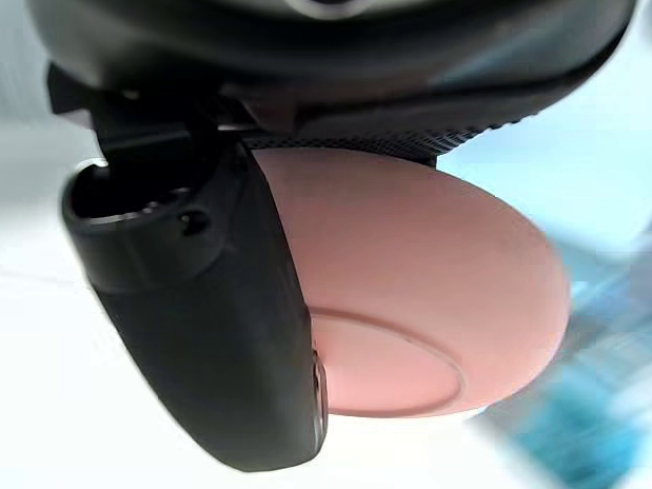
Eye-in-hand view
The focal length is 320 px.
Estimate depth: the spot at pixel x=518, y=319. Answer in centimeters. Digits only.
10.4

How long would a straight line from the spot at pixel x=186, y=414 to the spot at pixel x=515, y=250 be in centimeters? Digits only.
10.5

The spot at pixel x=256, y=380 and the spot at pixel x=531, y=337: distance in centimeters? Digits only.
9.2

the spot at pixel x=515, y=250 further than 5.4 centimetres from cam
yes

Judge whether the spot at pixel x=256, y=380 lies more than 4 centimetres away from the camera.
yes

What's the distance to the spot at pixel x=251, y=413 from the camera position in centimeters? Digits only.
8.8

